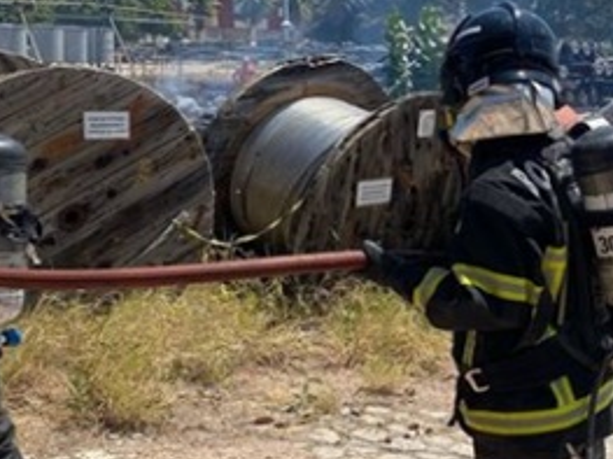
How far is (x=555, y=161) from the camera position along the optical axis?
309cm

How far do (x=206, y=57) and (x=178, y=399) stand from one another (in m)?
29.8

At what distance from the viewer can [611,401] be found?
327 centimetres

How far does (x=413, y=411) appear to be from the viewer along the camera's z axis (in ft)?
19.8

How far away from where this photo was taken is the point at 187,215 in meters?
7.57

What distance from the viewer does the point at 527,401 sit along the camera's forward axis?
307 centimetres

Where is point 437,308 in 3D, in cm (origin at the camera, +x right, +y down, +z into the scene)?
(31, 19, 291)

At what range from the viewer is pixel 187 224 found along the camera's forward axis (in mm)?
7562

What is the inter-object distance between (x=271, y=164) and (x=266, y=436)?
2.77 metres

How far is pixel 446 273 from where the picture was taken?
2.96 metres

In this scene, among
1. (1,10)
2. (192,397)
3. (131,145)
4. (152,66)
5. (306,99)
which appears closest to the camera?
(192,397)

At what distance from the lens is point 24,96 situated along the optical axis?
686 cm

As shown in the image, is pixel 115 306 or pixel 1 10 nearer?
pixel 115 306

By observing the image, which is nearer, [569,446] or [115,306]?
[569,446]

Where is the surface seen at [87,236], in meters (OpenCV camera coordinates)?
(-1.28, 0.04, 7.27)

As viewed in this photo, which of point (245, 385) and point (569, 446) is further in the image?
point (245, 385)

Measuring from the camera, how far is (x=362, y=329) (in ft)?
22.8

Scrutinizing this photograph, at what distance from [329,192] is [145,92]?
4.15 feet

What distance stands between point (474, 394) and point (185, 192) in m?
4.60

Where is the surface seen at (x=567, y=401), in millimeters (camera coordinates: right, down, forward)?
(662, 437, 3089)

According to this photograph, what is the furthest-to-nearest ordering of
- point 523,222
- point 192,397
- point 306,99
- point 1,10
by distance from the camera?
point 1,10 > point 306,99 > point 192,397 > point 523,222

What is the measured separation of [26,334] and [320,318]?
2019 millimetres

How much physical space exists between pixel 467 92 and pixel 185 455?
2.71m
